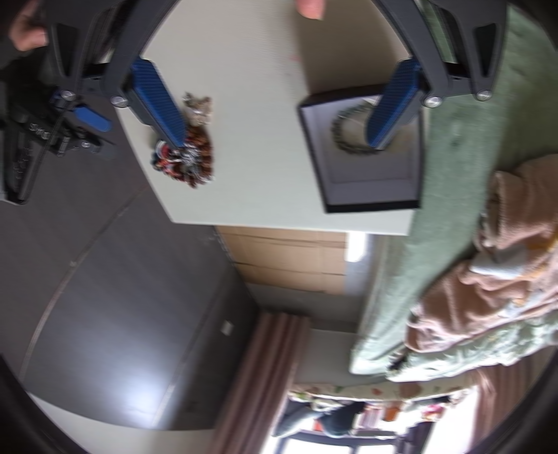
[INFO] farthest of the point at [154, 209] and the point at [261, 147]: The point at [154, 209].
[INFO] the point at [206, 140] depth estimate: 26.3 cm.
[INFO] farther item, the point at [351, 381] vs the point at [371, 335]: The point at [351, 381].
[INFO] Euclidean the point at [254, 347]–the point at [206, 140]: 157.5 cm.
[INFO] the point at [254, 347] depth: 137.1 cm.
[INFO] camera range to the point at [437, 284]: 30.6 cm.
